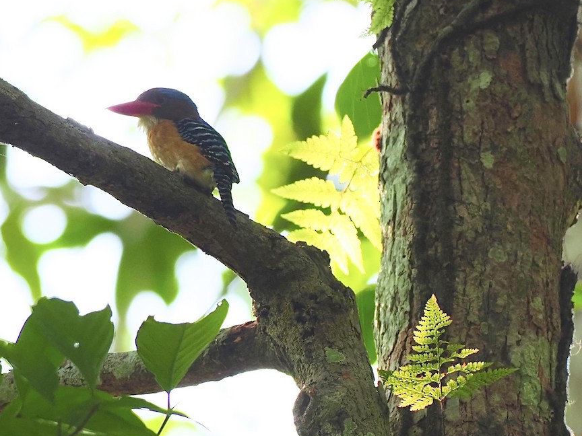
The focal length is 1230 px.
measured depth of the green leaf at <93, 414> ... 44.9 inches
